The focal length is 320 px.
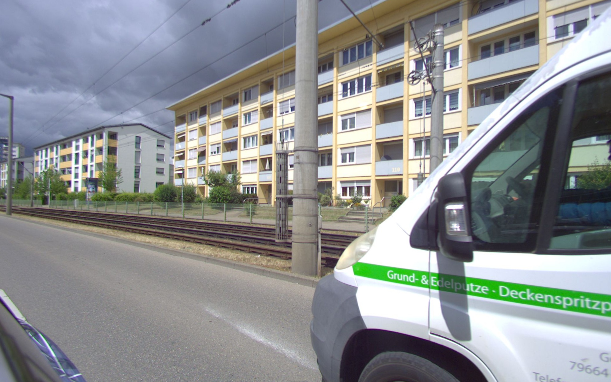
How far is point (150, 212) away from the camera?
3207cm

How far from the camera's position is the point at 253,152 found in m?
34.2

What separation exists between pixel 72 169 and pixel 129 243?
228ft

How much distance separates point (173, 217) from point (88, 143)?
51556 millimetres

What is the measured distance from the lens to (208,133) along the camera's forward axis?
41.5m

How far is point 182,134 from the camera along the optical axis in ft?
160

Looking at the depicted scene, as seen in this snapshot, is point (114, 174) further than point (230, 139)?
Yes

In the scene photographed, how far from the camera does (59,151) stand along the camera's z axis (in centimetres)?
7002

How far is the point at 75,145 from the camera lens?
64.3 metres

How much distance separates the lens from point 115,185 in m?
56.8

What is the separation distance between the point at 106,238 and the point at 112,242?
3.00 ft

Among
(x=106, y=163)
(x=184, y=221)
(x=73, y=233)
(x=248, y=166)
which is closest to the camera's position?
(x=73, y=233)

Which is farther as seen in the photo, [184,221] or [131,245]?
[184,221]

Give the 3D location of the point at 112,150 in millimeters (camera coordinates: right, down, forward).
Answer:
(-33500, -6881, 56472)

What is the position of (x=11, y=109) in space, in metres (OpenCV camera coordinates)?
(-23.88, -6.49, 26.21)

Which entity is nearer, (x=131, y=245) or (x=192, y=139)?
(x=131, y=245)

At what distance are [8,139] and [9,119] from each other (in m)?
1.64

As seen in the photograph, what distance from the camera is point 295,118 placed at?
6.00 m

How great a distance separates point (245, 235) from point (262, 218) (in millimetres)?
7730

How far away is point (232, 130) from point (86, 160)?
40671 millimetres

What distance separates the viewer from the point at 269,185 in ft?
112

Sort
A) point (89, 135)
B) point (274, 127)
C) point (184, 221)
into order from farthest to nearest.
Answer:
point (89, 135) → point (274, 127) → point (184, 221)

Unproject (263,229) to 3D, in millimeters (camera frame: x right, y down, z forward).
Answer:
(-1859, 1892, 15710)
